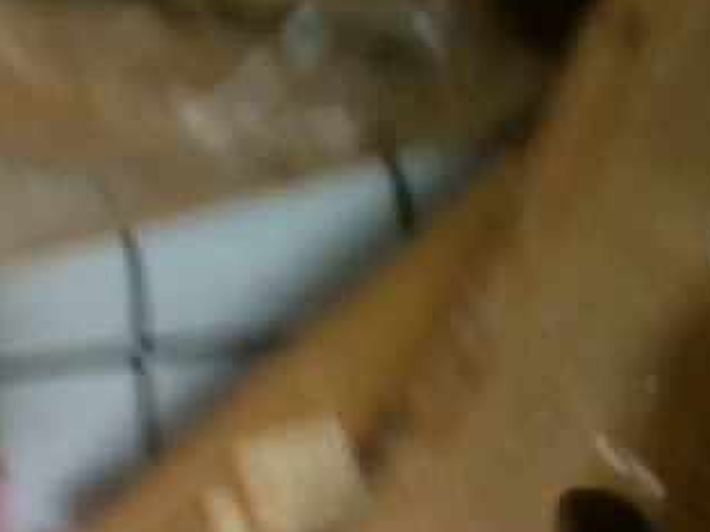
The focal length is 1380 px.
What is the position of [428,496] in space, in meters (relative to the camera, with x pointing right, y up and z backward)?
(0.008, -0.026, -0.156)

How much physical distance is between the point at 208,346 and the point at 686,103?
0.350ft

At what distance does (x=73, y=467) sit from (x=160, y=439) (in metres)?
0.017

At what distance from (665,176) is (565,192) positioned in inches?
0.43

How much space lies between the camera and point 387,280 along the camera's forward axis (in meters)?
0.185

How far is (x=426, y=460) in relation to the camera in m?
0.156

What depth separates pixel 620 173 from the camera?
14.1cm

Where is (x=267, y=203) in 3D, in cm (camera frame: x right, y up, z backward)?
(-1.4, 1.0, -21.7)

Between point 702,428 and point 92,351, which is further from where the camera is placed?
point 92,351

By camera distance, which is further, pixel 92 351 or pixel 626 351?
pixel 92 351

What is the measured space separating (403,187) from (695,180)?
0.072 metres

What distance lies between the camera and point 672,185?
13.8cm

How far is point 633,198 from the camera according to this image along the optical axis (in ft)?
0.461

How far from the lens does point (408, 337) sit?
0.593 ft

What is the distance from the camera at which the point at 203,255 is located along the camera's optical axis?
0.223 metres

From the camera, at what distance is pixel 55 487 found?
0.766 ft

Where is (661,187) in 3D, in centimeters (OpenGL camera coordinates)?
(3.1, 0.8, -13.9)

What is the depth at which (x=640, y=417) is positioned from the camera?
14.3 cm

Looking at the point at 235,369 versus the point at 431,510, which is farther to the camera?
the point at 235,369

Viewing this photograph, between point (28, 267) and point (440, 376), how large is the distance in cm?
10.8

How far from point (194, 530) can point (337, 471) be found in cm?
2.5
